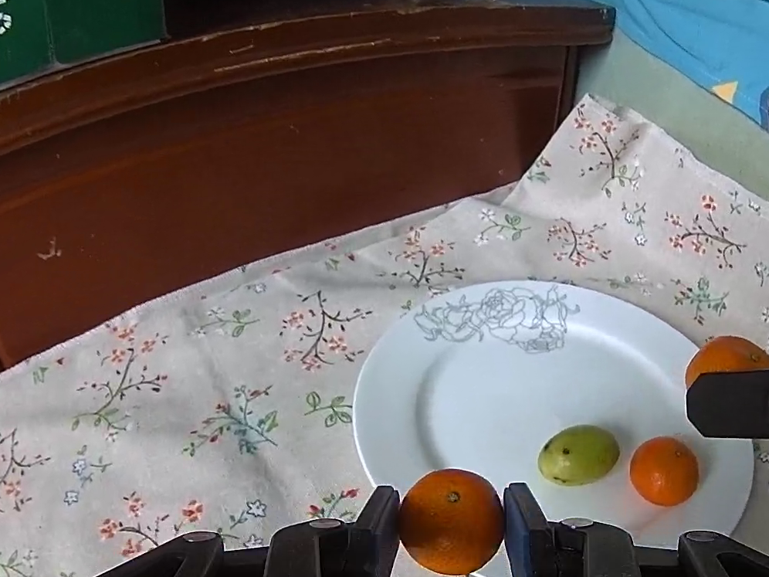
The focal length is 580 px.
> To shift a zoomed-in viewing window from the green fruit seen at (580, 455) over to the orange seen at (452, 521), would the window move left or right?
left
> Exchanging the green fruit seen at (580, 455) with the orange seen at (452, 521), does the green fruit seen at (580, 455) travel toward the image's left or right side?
left
